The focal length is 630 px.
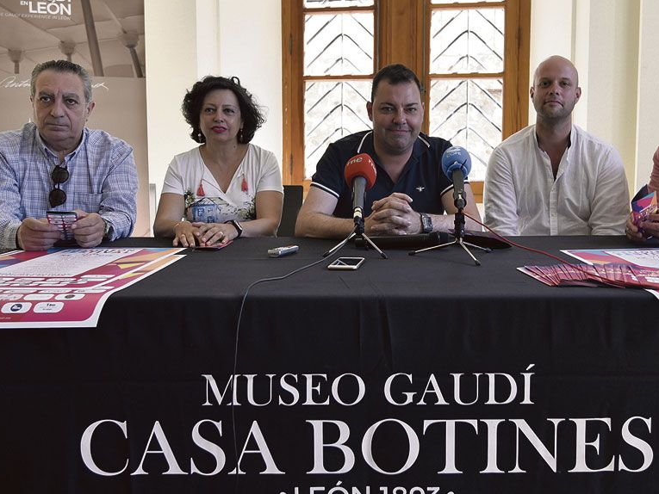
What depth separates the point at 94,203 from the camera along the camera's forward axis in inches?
83.1

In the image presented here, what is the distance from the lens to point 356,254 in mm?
1565

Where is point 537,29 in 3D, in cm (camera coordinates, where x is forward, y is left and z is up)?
(381, -129, 135)

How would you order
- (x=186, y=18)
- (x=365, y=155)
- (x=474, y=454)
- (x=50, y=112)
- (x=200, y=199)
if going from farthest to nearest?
(x=186, y=18)
(x=200, y=199)
(x=50, y=112)
(x=365, y=155)
(x=474, y=454)

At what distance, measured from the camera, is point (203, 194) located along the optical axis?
2511 mm

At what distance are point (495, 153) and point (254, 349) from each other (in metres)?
1.67

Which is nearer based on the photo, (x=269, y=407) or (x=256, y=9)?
(x=269, y=407)

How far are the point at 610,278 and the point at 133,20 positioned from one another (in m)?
2.97

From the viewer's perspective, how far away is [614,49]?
10.8 feet

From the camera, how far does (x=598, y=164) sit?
7.69ft

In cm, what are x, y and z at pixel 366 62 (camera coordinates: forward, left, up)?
(408, -24, 121)

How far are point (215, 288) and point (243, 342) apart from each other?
0.13 metres

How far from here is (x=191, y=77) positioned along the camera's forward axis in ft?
12.2

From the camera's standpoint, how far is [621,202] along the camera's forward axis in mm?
2309

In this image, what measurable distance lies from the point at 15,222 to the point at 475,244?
129 cm

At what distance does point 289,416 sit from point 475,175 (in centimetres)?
324

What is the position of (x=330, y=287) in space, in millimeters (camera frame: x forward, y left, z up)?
(1168, -2, -74)

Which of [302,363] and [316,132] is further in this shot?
[316,132]

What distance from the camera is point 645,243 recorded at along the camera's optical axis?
1.68 meters

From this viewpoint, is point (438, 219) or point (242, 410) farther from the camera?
point (438, 219)

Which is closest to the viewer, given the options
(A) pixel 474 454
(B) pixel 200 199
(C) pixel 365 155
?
(A) pixel 474 454

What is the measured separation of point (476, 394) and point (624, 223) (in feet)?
4.94

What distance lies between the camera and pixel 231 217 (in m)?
2.49
